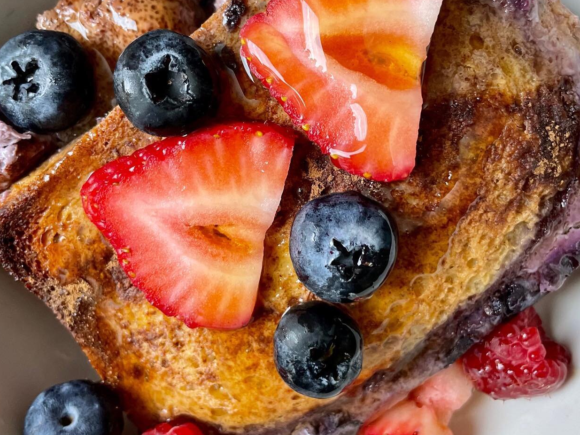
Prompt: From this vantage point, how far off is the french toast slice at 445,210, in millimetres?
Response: 159 mm

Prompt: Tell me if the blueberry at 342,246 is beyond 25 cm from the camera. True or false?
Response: false

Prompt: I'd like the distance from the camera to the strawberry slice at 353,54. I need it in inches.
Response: 6.0 in

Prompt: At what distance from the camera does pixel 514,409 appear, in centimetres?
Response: 17.6 cm

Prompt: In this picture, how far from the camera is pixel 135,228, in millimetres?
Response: 155 mm

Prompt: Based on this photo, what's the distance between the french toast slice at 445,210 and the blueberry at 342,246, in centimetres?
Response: 2.2 cm

